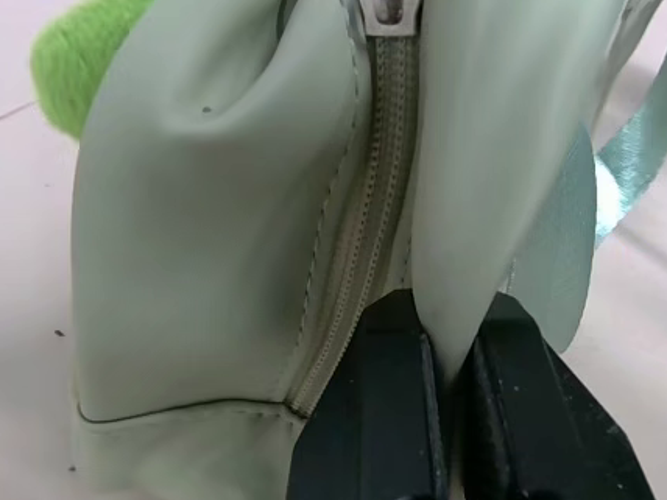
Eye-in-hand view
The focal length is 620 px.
(1) Find the distance between the surface at x=337, y=111 and the camera.
(1) 15.1 centimeters
(2) 44.7 centimeters
(3) 8.7 centimeters
(4) 25.9 centimeters
Solution: 3
(2) Find the distance between the surface at x=133, y=201 and the camera.
(1) 5.0 centimeters
(2) 9.2 centimeters
(3) 16.9 centimeters
(4) 2.8 centimeters
Solution: 2
(3) Find the distance between the surface at x=452, y=207 and the camera.
(1) 3.8 centimeters
(2) 7.3 centimeters
Solution: 2
(4) Find the distance between the surface at x=627, y=326 and the camera.
(1) 14.7 centimeters
(2) 24.5 centimeters
Solution: 2
(5) Find the distance between the surface at x=525, y=315 and the camera.
(1) 7.2 centimeters
(2) 15.5 centimeters
Solution: 1
(6) Find the distance between the surface at x=203, y=35 and the camera.
(1) 43.0 centimeters
(2) 8.9 centimeters
(3) 19.6 centimeters
(4) 94.6 centimeters
Solution: 2
(7) what is distance of the surface at x=321, y=117 to the camera
(1) 3.5 centimeters
(2) 5.5 centimeters
(3) 13.7 centimeters
(4) 8.7 centimeters
Solution: 4
(8) Find the real distance, not the image one, between the surface at x=321, y=117 and the surface at x=452, y=207.
(1) 1.2 centimeters
(2) 0.6 centimeters
(3) 2.5 centimeters
Solution: 3
